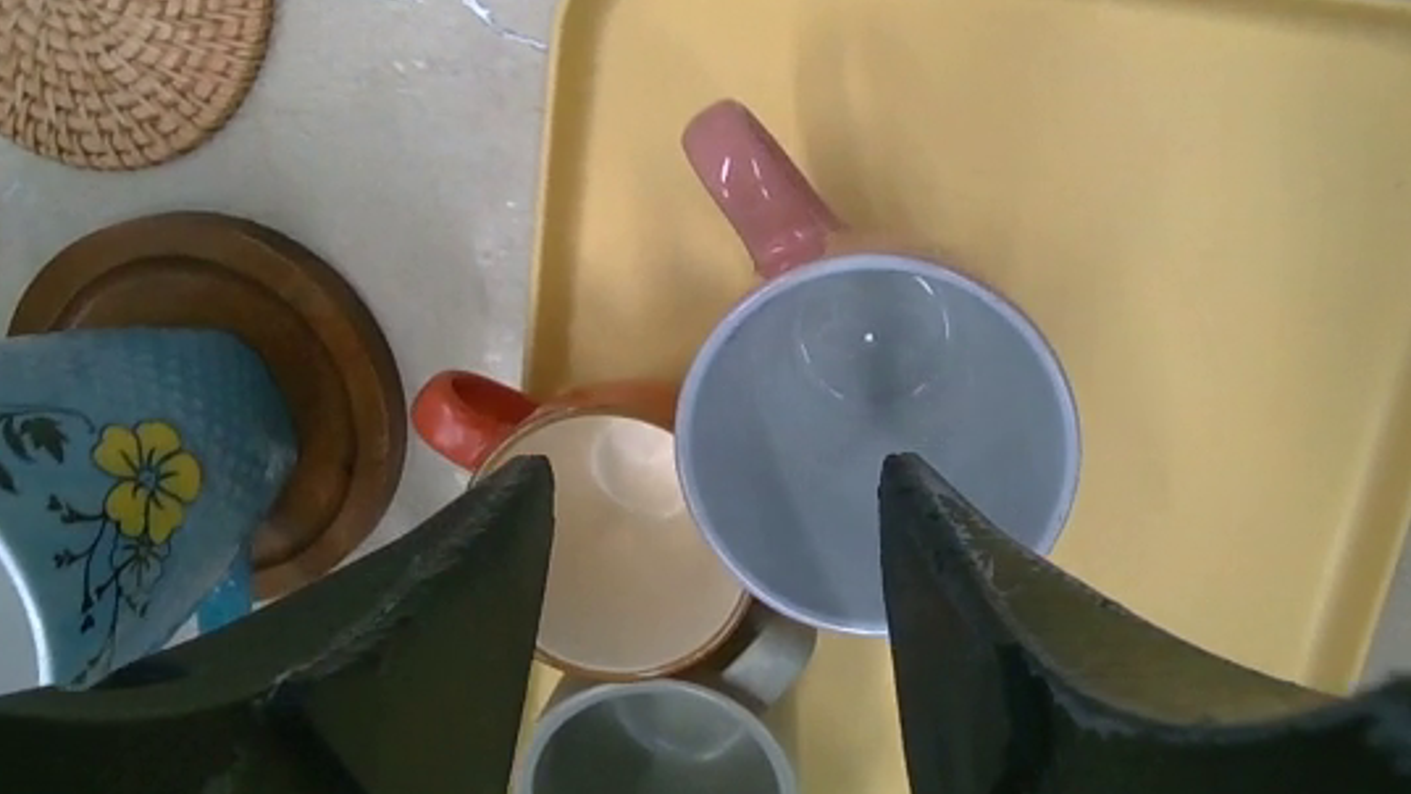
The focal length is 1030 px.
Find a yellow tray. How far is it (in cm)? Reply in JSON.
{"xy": [1241, 185], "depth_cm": 24.2}
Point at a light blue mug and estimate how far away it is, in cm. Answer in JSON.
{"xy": [103, 466], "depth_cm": 18.9}
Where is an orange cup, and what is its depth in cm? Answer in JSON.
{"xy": [645, 603], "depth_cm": 23.8}
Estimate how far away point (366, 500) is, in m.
0.276
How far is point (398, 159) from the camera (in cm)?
26.1
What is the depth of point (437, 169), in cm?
26.1
